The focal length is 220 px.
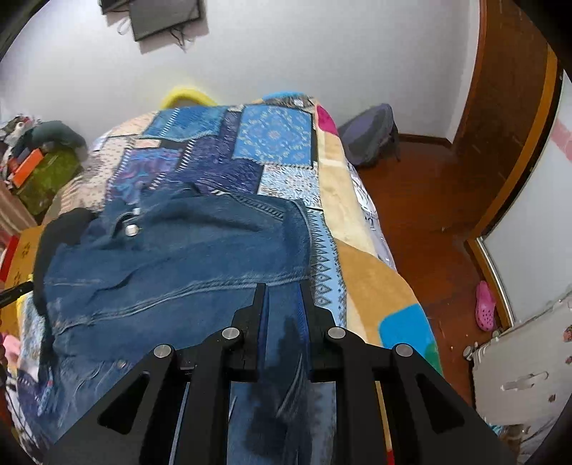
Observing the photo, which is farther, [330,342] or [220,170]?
[220,170]

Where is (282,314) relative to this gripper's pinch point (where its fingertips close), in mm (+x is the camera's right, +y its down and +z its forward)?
(2, 29, 51)

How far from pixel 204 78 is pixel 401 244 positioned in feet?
4.519

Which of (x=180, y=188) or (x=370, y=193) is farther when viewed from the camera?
(x=370, y=193)

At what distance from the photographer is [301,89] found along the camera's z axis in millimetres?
1124

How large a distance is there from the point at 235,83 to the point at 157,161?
3.001 ft

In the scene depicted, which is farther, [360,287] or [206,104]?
[206,104]

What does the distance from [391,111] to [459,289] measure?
1011mm

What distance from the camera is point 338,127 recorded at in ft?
4.462

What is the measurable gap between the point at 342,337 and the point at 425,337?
0.229 m

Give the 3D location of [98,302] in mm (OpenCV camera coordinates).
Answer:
(-263, 96, 231)

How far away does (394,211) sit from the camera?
1036 mm

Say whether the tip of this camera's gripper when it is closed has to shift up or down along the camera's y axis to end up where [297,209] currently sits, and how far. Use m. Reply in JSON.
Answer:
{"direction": "up", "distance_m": 0.068}

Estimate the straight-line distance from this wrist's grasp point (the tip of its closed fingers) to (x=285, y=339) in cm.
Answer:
6.1

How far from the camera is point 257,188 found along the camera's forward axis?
0.423 metres

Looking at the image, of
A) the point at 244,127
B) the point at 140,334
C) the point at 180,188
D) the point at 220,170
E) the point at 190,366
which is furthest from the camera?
the point at 244,127

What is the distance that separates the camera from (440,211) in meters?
1.024

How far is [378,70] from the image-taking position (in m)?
1.002

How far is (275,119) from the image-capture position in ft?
1.752

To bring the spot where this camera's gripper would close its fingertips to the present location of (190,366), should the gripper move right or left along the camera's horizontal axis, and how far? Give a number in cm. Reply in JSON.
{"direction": "left", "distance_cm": 3.3}

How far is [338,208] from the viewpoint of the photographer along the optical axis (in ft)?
1.416

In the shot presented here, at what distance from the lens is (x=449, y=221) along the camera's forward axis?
97.5 centimetres

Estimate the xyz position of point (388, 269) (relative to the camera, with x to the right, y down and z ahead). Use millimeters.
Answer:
(155, 45, 283)

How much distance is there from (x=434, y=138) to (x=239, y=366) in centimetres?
214.3

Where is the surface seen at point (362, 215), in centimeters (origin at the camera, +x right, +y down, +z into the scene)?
(17.8, -4.5, 44.8)

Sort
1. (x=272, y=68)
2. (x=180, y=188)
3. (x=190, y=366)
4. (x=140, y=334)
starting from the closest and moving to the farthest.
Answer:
(x=190, y=366), (x=140, y=334), (x=180, y=188), (x=272, y=68)

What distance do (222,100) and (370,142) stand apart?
91.1 cm
